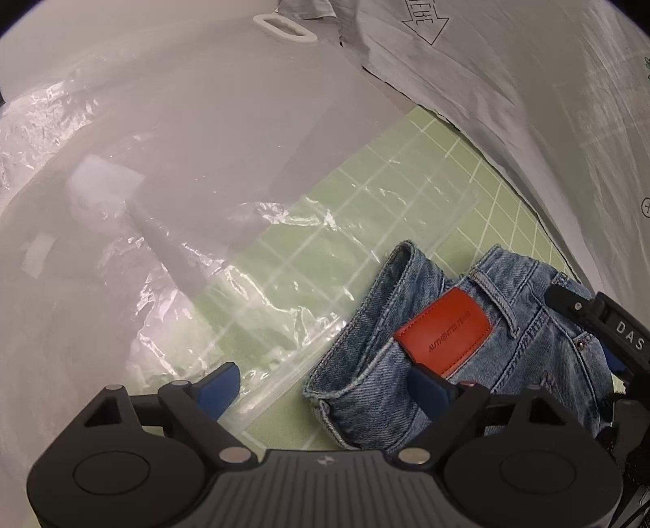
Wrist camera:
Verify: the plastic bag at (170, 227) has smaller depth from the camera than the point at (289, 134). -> yes
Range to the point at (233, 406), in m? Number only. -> 0.151
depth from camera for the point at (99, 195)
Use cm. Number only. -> 15.3
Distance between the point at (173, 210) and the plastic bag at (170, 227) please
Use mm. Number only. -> 12
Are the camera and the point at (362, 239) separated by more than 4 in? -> yes
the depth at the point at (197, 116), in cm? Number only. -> 19.7
